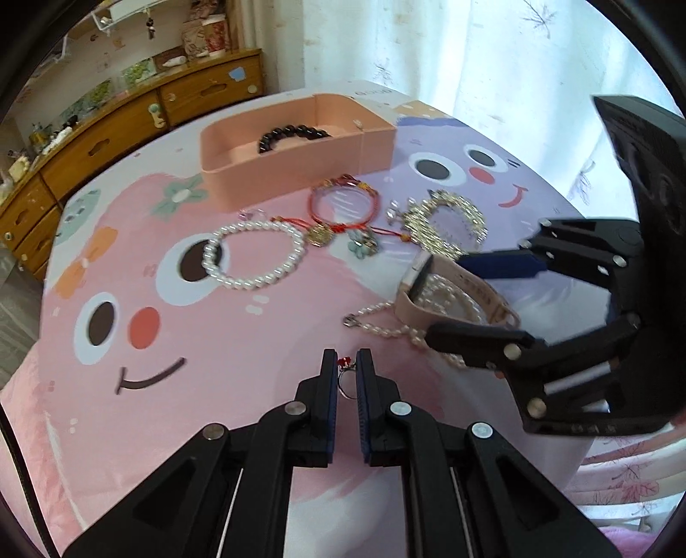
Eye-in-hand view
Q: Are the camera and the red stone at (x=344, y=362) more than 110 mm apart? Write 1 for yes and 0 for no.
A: 1
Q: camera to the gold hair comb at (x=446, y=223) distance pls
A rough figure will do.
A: Its depth is about 211 mm.
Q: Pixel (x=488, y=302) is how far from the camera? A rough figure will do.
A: Somewhere near 142 mm.
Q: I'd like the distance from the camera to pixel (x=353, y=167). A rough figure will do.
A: That's 232 mm.
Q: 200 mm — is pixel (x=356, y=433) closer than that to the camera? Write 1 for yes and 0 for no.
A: 1
